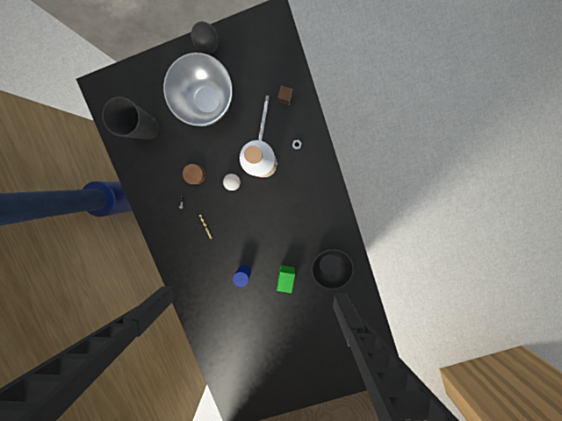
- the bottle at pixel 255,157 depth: 37 centimeters
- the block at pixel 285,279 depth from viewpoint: 53 centimeters
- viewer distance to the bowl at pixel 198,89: 52 centimeters
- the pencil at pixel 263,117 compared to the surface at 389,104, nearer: The pencil at pixel 263,117
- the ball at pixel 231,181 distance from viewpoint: 51 centimeters
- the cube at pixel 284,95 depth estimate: 49 centimeters
